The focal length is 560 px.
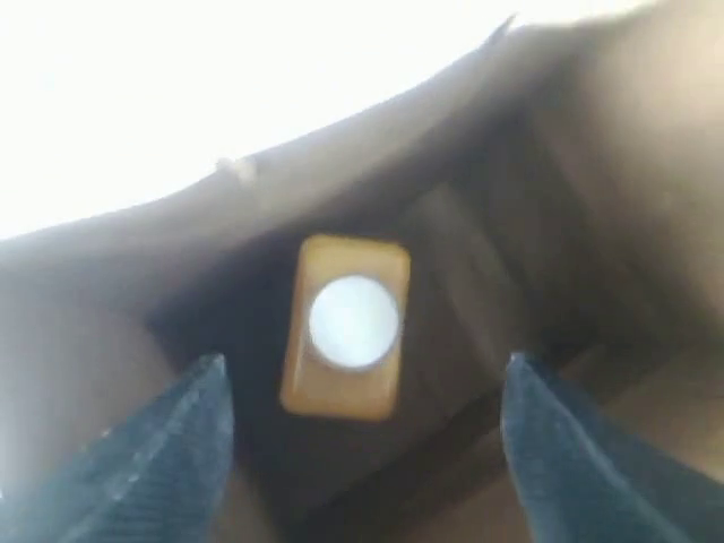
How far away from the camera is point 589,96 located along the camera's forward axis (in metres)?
0.221

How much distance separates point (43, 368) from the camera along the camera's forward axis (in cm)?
14.4

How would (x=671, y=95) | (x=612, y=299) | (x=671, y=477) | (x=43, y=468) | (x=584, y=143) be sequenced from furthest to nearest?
1. (x=612, y=299)
2. (x=584, y=143)
3. (x=671, y=95)
4. (x=43, y=468)
5. (x=671, y=477)

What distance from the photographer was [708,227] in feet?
0.672

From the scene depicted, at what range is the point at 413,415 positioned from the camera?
0.322 m

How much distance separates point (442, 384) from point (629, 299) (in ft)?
0.375

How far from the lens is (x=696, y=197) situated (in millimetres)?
203

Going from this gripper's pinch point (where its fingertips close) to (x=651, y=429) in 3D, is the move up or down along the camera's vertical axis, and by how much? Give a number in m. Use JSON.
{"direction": "down", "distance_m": 0.036}

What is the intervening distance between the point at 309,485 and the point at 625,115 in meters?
0.241

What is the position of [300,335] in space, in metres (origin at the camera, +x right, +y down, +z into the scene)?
(-0.025, 0.037, 0.233)

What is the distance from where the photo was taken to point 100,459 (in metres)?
0.078

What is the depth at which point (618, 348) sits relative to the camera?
0.959 ft

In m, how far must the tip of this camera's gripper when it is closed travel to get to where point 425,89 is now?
0.078

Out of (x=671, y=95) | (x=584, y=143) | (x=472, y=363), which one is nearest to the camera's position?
(x=671, y=95)

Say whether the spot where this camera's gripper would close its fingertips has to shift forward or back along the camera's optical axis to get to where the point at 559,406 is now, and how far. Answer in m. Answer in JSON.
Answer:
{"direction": "back", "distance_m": 0.027}

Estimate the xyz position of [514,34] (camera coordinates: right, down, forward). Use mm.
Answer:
(39, -53, 141)

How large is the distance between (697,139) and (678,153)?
1.1 cm

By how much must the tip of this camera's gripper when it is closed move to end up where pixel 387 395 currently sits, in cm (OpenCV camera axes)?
(1.0, 3.1, 11.7)

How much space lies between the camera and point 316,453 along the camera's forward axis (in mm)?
312

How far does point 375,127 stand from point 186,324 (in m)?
0.197

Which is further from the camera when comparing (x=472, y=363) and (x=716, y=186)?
(x=472, y=363)

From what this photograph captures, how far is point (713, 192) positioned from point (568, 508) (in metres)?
0.152

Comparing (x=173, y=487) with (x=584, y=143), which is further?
(x=584, y=143)

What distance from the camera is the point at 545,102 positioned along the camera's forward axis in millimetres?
244

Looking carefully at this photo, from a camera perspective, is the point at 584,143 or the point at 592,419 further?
the point at 584,143

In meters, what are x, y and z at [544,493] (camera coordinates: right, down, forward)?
(0.032, 0.043, 0.098)

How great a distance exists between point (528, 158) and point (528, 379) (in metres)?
0.198
